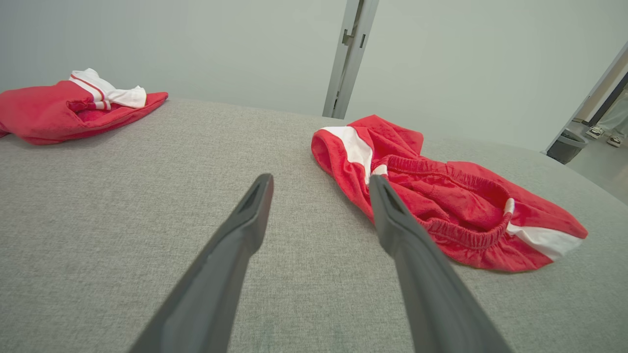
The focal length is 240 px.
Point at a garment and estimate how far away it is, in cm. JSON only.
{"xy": [498, 228], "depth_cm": 21.6}
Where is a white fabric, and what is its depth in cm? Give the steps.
Pixel: (127, 97)
Opposite edges: (70, 78), (144, 105)
Size in pixels = sqrt((144 - 70)**2 + (105 - 78)**2) = 79 px
Physical size ~ 10.9 cm
Depth = focal length * physical size / size in pixels = 240 * 10.9 / 79 = 33.1 cm
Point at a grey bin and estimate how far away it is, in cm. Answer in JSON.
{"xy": [570, 142], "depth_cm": 102.5}
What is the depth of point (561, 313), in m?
0.206
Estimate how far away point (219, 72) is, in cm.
65.0
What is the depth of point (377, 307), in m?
0.181
